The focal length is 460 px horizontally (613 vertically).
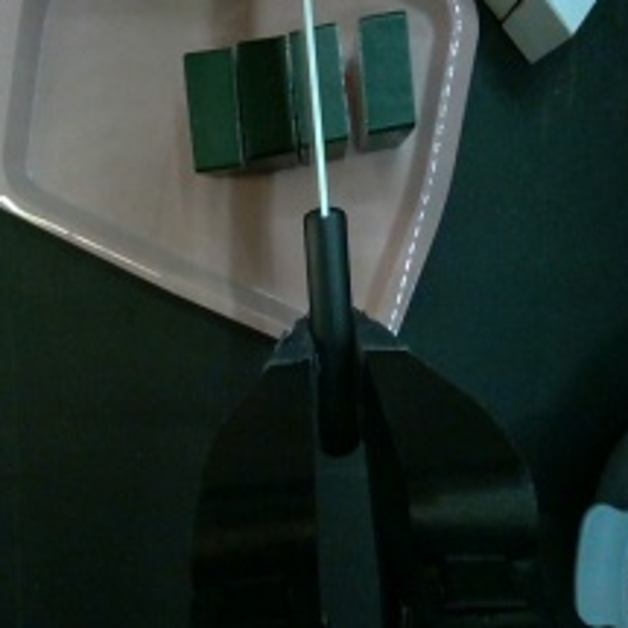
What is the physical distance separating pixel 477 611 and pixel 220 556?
0.130ft

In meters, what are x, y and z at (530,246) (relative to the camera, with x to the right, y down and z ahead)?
(0.113, -0.026, 0.237)

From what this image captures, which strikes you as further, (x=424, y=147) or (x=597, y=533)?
(x=424, y=147)

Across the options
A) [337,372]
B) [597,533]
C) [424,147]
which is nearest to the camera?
[337,372]

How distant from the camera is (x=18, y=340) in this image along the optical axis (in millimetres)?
238

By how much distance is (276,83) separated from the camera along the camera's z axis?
19.1cm

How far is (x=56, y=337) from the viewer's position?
9.38 inches

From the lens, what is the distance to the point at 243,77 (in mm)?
191

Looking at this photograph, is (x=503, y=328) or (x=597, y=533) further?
(x=503, y=328)

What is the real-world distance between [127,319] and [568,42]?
0.252 metres

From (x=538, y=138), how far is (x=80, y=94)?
0.235 m

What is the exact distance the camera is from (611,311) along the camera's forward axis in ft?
0.786

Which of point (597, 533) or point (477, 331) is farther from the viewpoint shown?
point (477, 331)

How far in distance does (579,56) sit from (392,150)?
4.08 inches

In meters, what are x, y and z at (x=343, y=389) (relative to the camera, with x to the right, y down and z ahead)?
(0.008, 0.016, 0.126)

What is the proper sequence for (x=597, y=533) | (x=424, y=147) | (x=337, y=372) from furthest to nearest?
(x=424, y=147), (x=597, y=533), (x=337, y=372)

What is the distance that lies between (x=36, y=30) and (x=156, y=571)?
8.52 inches

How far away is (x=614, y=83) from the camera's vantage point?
23.3 cm

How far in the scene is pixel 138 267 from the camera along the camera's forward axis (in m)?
0.231

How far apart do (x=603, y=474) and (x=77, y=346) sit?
269mm

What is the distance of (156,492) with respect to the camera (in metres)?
0.244

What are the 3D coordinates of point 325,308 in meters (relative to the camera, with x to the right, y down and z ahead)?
(0.003, -0.001, 0.126)

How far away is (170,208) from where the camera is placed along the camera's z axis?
0.234 metres
